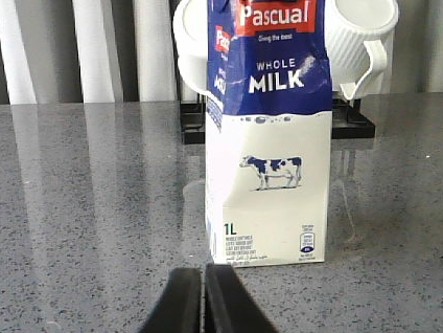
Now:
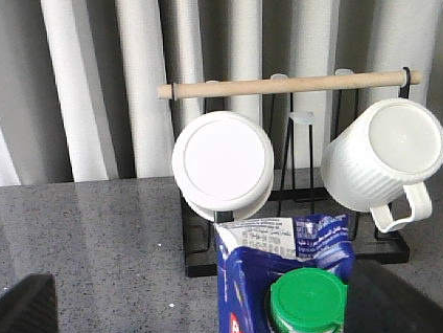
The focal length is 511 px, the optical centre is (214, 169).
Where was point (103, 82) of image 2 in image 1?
[114, 9]
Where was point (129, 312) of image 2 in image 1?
[131, 159]
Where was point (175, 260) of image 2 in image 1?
[173, 137]
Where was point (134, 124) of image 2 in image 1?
[139, 48]
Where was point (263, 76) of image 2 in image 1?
hidden
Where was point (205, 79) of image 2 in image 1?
hidden
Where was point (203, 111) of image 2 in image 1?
hidden
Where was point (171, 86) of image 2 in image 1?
out of view
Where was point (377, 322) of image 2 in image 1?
on the gripper
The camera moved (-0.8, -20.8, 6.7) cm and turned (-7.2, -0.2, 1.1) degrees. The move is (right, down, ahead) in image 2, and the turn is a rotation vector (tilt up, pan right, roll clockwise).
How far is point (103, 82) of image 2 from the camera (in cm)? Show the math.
Match in image 1: (114, 9)
Lens distortion: small
Without the rotation = (114, 9) rotated by (7.2, 0.2, -1.1) degrees = (107, -63)
Disparity in y = -63 - 82 = -145 px
Pixels from centre = -63 - 169 = -232 px
Depth = (focal length * move down - pixels from centre * move ahead) / disparity = (511 * (-20.8) - (-232) * 6.7) / (-145) = (-10628.8 - (-1554.4)) / (-145) = -9074.4 / (-145) = 62.6 cm
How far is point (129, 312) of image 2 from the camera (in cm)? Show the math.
Match in image 1: (131, 159)
Lens distortion: small
Without the rotation = (131, 159) rotated by (7.2, 0.2, -1.1) degrees = (131, 96)
Disparity in y = 96 - 312 = -216 px
Pixels from centre = 96 - 169 = -73 px
Depth = (focal length * move down - pixels from centre * move ahead) / disparity = (511 * (-20.8) - (-73) * 6.7) / (-216) = (-10628.8 - (-489.1)) / (-216) = -10139.7 / (-216) = 46.9 cm
